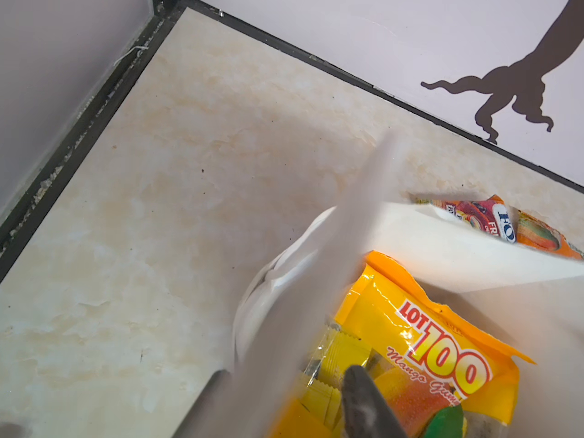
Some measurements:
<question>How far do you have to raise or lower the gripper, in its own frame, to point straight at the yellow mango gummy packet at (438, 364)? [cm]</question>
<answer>down 5.9</answer>
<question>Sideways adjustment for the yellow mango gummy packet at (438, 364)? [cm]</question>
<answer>right 8.6</answer>
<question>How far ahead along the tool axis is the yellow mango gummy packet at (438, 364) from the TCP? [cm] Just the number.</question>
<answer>5.5</answer>
